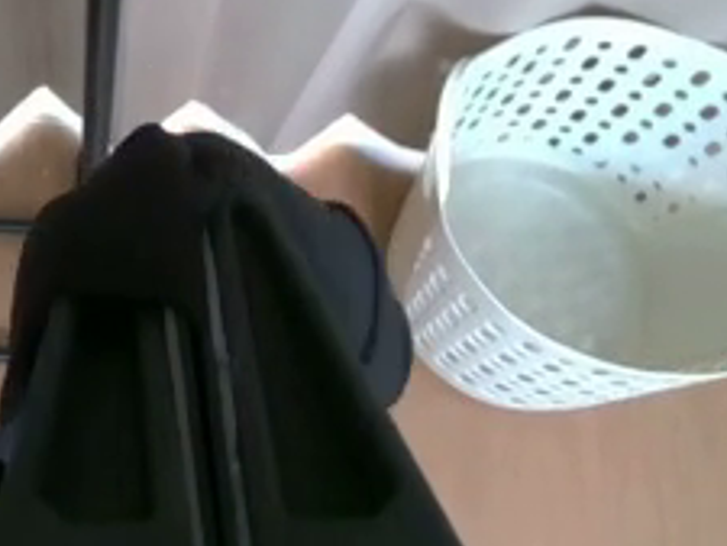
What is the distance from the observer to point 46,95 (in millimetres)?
1304

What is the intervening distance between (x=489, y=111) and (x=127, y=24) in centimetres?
46.6

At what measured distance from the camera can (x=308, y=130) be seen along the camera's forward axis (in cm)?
133.4

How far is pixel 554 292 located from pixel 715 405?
24.4cm

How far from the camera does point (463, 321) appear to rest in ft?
3.786

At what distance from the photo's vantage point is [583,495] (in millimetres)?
1369

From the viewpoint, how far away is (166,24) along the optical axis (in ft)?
3.591

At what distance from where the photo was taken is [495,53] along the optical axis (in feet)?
3.713

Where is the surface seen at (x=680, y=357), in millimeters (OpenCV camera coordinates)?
(343, 93, 1316)

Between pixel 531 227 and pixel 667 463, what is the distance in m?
0.325

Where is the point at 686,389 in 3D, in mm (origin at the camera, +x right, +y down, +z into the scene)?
(384, 142, 1446)

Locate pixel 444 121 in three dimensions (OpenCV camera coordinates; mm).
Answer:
(73, -148, 1070)

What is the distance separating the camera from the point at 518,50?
3.844 ft

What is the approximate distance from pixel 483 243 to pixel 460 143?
131 mm

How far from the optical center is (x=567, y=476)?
1.371 meters

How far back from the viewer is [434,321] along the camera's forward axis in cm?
121.0
